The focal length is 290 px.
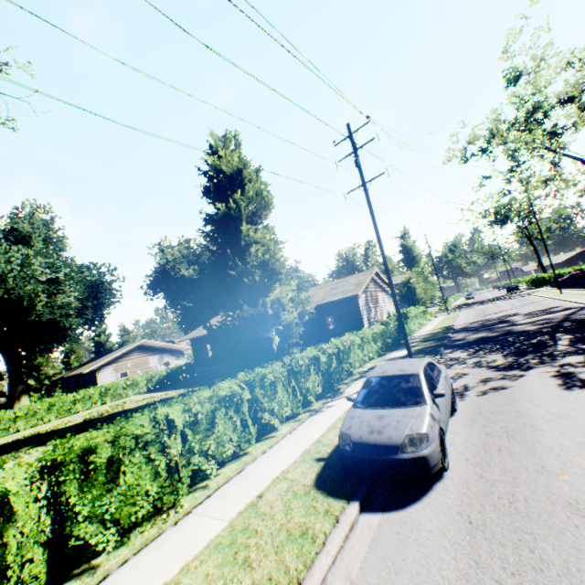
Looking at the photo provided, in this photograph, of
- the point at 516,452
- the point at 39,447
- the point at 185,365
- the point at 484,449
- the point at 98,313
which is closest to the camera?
the point at 516,452

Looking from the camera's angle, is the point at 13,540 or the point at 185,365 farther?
the point at 185,365

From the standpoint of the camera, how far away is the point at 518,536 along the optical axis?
3688 mm

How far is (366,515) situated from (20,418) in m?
29.9

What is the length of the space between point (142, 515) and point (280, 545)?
128 inches

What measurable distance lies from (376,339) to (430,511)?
15866mm

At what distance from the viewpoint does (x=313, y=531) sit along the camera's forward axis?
4445 mm

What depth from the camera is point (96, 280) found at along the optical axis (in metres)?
37.3

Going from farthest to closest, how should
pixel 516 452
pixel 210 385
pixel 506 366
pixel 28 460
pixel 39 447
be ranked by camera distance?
pixel 210 385 > pixel 39 447 > pixel 28 460 > pixel 506 366 > pixel 516 452

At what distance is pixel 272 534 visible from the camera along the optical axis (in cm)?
459

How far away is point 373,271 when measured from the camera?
26.1 m

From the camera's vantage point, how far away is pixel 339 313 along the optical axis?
23.4 metres

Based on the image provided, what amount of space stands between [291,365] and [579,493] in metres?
8.01

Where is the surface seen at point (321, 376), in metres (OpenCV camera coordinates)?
(1.31, 3.80, 13.28)

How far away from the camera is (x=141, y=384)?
31.1 meters

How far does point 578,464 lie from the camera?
473cm

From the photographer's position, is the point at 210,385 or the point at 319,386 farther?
the point at 210,385

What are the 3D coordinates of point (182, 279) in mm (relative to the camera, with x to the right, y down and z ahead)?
(-16722, -2012, 44406)

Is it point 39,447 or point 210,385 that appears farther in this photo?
point 210,385

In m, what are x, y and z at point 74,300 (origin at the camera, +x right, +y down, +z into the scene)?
(-23.77, 0.85, 31.89)

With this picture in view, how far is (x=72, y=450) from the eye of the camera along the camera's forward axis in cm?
502

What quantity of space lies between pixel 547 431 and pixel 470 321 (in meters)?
25.2

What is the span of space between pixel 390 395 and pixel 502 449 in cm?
219
